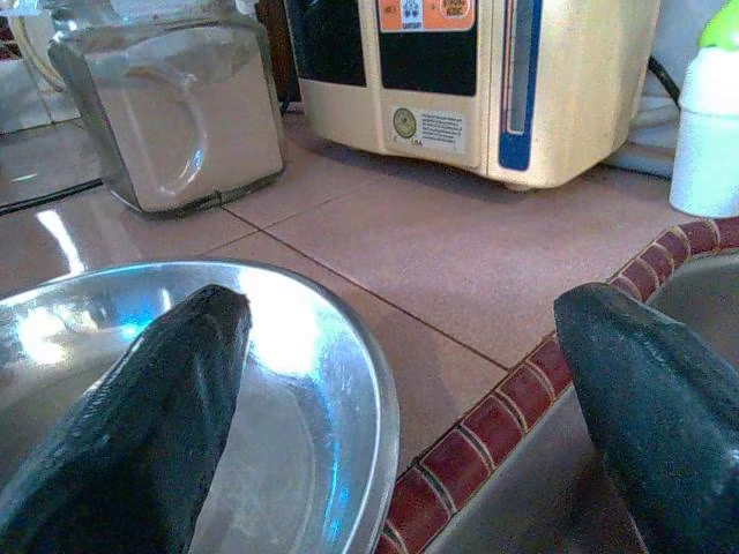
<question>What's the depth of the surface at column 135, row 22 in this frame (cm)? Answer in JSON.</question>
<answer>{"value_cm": 24.8}</answer>
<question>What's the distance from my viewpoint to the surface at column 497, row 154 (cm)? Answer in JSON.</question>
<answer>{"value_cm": 25.3}</answer>
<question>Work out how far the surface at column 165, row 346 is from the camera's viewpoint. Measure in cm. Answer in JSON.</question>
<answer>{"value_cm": 7.0}</answer>
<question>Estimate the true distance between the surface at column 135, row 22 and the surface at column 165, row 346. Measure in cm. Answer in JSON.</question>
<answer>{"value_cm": 24.8}</answer>
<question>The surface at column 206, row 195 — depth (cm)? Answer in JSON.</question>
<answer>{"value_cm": 30.4}</answer>
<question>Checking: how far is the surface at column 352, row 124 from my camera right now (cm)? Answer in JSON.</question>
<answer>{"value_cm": 32.8}</answer>
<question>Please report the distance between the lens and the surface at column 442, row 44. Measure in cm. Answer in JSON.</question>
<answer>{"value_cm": 24.7}</answer>
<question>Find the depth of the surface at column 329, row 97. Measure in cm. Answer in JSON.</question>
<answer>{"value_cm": 33.7}</answer>
